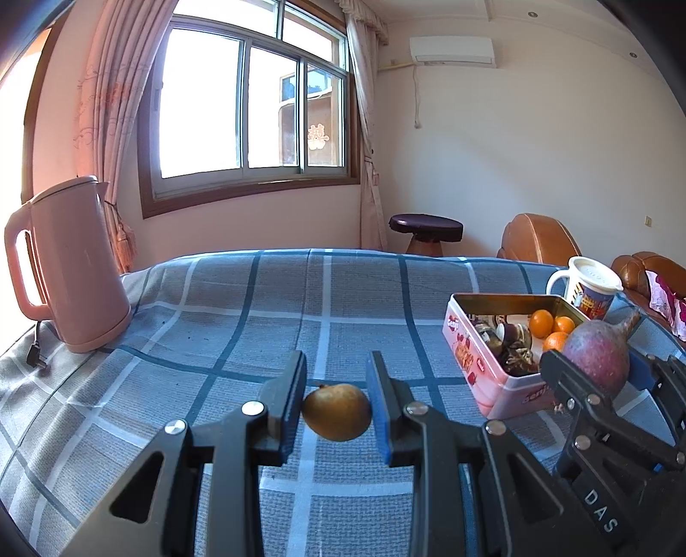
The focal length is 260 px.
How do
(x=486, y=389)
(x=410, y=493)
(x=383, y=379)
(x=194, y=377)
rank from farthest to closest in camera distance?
(x=194, y=377)
(x=486, y=389)
(x=410, y=493)
(x=383, y=379)

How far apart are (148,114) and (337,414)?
4.084 feet

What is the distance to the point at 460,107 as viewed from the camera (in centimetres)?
171.7

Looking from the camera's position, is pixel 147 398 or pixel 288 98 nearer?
pixel 147 398

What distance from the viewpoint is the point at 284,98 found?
1391 millimetres

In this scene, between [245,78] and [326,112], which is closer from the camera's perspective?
[245,78]

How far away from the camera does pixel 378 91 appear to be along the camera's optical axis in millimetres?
2001

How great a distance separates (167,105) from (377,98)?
2.024 meters

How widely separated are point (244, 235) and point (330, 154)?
1165 millimetres

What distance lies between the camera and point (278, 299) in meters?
0.338

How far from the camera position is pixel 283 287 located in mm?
347

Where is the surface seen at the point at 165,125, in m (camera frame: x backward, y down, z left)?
(-0.834, -0.774, 0.785)

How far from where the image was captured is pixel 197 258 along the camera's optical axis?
37.8 cm

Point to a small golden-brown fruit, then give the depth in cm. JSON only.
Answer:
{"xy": [338, 411], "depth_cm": 9.4}

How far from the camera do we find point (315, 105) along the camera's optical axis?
166.8 centimetres

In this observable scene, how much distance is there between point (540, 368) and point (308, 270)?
301mm

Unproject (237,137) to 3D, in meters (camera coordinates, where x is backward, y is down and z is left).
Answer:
(-1.199, -0.867, 0.542)

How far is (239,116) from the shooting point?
1144 millimetres
